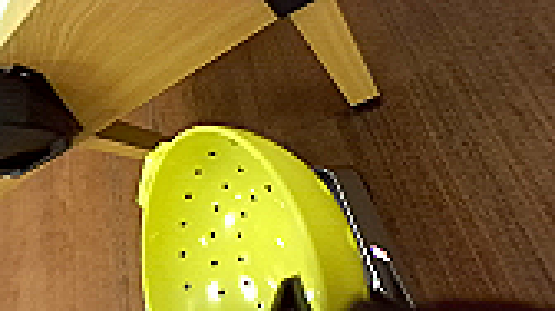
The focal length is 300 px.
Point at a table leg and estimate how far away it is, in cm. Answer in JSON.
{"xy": [335, 54], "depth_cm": 62.8}
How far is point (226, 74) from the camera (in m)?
1.214
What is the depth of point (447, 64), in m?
0.772
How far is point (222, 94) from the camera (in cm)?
120.9
